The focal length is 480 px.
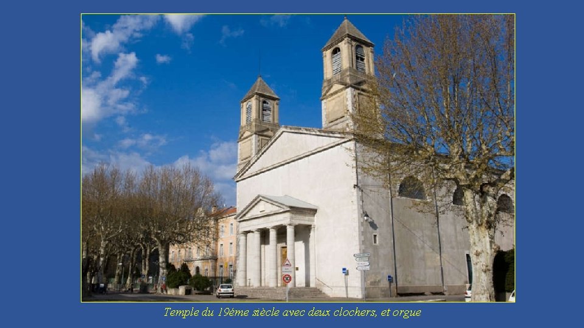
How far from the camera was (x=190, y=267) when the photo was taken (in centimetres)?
6956

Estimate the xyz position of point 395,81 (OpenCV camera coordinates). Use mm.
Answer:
(4198, -3356, 19719)

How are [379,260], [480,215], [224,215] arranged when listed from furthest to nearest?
[224,215]
[379,260]
[480,215]

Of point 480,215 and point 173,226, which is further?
point 173,226

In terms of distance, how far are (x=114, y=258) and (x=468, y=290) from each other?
55.6 meters

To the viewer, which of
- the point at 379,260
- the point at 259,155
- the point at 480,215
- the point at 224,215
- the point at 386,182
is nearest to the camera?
the point at 480,215

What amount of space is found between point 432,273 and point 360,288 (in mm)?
5765

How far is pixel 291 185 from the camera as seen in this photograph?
32.8 metres

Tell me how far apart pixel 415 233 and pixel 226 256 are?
36305mm

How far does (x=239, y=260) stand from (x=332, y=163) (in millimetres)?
9825

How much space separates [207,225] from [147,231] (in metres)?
5.18

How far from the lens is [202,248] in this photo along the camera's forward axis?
4481 cm

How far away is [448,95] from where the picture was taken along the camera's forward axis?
60.0 ft

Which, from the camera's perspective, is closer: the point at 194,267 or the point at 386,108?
the point at 386,108

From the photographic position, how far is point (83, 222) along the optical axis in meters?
30.8

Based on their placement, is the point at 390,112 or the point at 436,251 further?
the point at 436,251

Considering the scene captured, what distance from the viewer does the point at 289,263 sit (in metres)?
18.2

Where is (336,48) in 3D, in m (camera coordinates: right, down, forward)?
(3.06, -8.00, 33.59)

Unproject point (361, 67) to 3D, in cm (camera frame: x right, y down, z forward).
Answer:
(473, -655, 3291)

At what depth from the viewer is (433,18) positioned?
18.7 m

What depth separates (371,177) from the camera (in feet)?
90.1

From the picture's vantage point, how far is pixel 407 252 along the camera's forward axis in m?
28.3

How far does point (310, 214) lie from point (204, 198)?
15.6m
